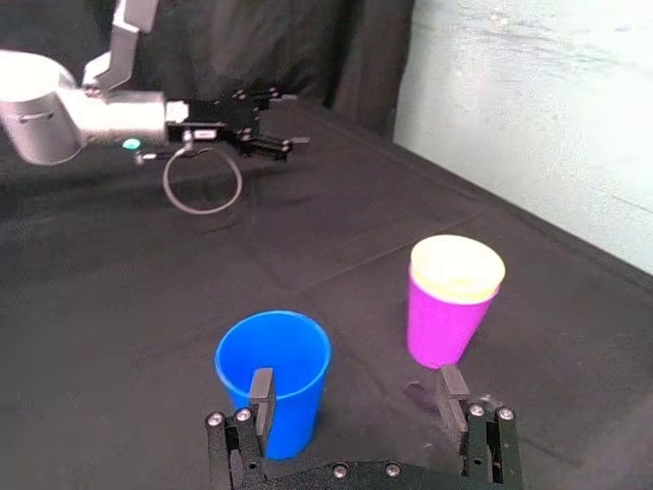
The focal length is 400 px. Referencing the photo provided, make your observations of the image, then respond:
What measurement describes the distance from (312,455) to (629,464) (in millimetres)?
209

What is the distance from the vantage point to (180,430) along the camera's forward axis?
27.4cm

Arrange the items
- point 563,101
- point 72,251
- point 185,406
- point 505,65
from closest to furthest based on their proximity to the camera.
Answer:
point 185,406
point 72,251
point 563,101
point 505,65

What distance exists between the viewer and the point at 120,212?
0.50 m

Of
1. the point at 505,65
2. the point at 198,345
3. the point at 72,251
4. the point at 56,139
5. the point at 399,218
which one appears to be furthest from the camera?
the point at 505,65

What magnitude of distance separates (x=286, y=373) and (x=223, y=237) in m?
0.23

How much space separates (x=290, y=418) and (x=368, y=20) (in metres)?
0.86

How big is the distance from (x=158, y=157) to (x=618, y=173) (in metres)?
0.70

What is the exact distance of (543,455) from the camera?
10.50 inches

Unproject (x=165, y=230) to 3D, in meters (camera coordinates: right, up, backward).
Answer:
(-0.193, 0.025, -0.470)

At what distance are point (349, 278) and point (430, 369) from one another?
0.416 ft

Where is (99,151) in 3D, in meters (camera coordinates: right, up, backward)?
(-0.372, 0.161, -0.643)

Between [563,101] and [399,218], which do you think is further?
[563,101]

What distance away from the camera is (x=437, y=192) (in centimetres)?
56.5

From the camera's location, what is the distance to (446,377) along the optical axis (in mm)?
167

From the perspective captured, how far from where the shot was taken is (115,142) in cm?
40.5

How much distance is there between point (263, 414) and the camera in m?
0.15

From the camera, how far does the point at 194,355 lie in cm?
32.6

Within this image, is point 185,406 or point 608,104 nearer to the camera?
point 185,406

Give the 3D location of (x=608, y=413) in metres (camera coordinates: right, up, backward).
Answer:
(0.205, -0.120, -0.293)

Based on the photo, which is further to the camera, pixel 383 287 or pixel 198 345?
pixel 383 287

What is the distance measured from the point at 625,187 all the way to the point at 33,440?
32.19 inches

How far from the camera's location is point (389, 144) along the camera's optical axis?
70.8 centimetres
